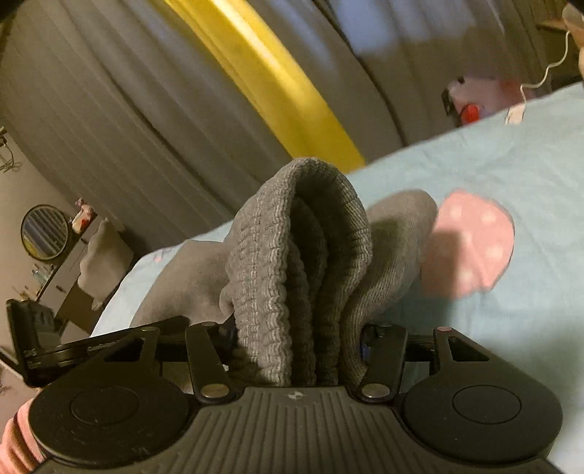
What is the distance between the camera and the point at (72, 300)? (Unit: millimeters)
1493 mm

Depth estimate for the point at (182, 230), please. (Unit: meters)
1.541 m

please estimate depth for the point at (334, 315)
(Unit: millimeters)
106 mm

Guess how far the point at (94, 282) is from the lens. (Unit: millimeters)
1429 mm

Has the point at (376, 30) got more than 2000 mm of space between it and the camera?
no

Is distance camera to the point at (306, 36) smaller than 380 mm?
no

